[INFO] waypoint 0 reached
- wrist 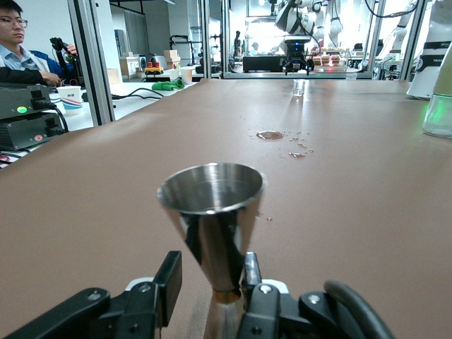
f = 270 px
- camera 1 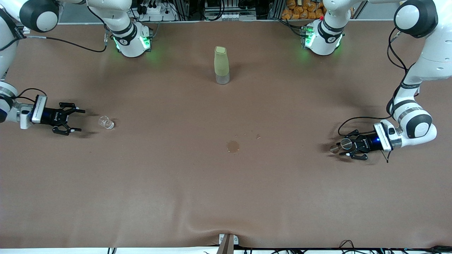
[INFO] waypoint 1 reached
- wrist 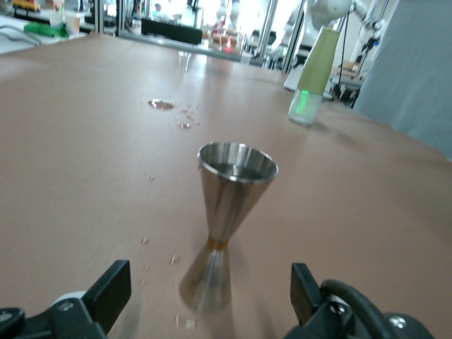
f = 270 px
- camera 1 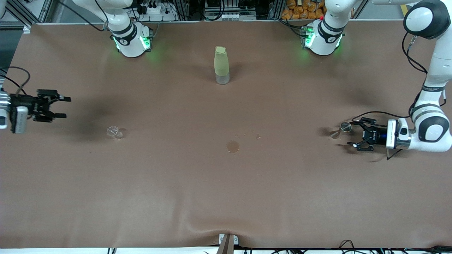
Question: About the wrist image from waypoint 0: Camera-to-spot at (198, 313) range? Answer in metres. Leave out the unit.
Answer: 0.196

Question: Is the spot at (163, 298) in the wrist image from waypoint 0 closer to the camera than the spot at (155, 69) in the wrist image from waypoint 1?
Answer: yes

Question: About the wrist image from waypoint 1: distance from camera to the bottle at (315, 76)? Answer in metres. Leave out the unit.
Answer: 0.674

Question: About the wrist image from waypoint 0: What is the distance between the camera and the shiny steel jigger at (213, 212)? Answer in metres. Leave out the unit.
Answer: 0.105

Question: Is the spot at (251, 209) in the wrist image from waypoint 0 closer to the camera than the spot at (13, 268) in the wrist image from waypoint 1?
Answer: yes

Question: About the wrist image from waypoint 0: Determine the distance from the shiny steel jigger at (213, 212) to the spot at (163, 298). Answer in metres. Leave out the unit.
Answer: 0.058

